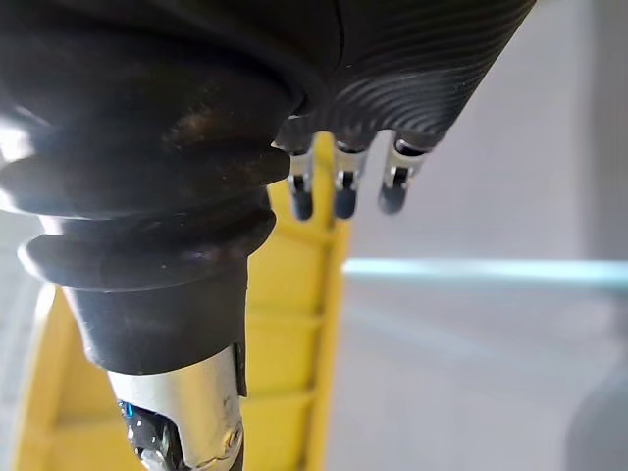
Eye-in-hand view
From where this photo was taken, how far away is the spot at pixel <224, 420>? About 0.086 meters.
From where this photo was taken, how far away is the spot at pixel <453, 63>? About 0.065 meters.
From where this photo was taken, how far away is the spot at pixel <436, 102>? About 0.079 meters.
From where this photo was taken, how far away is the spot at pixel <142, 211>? About 0.052 meters.
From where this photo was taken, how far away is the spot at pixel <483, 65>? About 0.069 meters.
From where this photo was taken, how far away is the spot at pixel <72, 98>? About 0.040 meters.
